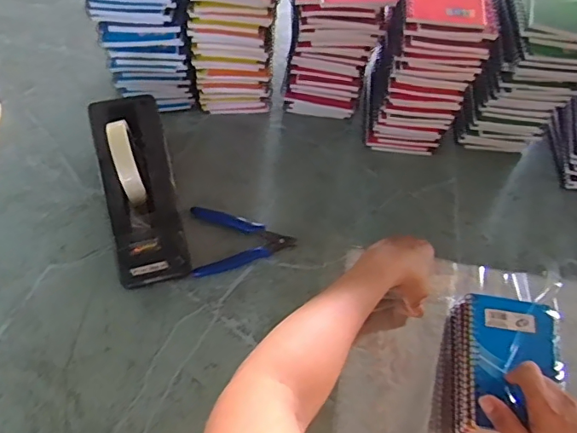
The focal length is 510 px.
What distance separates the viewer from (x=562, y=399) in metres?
0.444

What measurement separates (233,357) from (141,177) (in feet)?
0.707

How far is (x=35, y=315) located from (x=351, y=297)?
1.135 ft

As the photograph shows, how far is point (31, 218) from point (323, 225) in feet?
1.142

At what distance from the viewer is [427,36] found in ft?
1.754

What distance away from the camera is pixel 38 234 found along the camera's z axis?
0.597 m

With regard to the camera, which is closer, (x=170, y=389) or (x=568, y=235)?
(x=170, y=389)

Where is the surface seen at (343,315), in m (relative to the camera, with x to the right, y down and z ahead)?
(0.046, 0.083, 0.429)

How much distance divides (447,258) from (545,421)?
231mm

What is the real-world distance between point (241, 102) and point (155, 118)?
14.2cm

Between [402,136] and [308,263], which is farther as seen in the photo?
[402,136]

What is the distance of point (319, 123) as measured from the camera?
2.336 ft

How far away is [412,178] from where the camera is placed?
671 millimetres

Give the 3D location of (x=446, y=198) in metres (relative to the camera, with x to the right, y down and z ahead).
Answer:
(0.203, -0.024, 0.661)

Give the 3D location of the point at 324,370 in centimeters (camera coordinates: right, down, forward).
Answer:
(2.7, 11.7, 39.1)

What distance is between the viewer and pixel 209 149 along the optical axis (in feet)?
2.211

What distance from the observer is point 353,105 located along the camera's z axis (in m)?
0.681

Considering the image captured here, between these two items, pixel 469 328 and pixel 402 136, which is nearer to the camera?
pixel 469 328

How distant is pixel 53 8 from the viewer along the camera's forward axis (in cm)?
78.7

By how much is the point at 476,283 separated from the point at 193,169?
0.372m

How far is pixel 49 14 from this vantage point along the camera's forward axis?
78.2cm

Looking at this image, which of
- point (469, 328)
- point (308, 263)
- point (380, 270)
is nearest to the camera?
point (380, 270)

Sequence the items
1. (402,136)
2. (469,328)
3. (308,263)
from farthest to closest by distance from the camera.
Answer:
(402,136), (308,263), (469,328)
